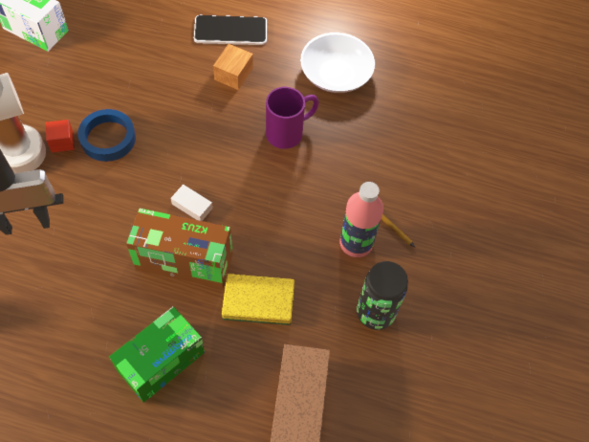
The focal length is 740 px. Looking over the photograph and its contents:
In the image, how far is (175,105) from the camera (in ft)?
4.759

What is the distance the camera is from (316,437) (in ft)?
3.579

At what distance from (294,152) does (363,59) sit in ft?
0.844

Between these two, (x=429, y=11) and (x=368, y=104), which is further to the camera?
(x=429, y=11)

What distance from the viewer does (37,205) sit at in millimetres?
1014

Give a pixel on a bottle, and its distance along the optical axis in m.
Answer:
[361, 221], 1.197 m

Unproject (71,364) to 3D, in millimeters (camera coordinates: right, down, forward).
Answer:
(-357, 229, 1201)

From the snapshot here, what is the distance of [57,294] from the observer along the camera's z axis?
4.125 ft

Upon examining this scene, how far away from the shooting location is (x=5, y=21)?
1.494m

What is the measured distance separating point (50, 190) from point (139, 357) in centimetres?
29.2

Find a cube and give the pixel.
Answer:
(59, 136)

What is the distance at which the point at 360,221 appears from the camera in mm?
1197

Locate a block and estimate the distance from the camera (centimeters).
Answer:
(233, 66), 144.8 centimeters

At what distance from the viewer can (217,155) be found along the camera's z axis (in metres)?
1.400

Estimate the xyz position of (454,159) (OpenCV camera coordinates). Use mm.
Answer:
(307, -118, 1417)

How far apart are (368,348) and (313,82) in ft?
1.759

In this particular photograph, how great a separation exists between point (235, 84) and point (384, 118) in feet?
0.982

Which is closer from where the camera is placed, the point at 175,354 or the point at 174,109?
the point at 175,354

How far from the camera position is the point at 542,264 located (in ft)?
4.320
